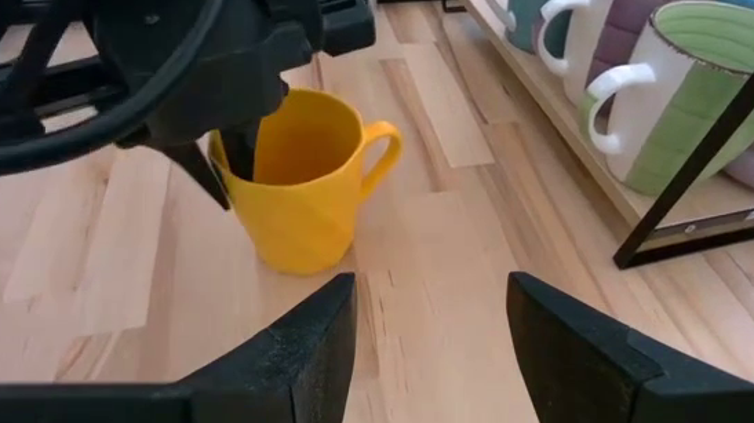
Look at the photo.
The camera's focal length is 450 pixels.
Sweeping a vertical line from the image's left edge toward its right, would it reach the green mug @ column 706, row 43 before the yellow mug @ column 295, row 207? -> no
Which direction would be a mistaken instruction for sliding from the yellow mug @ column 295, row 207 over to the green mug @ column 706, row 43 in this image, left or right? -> left
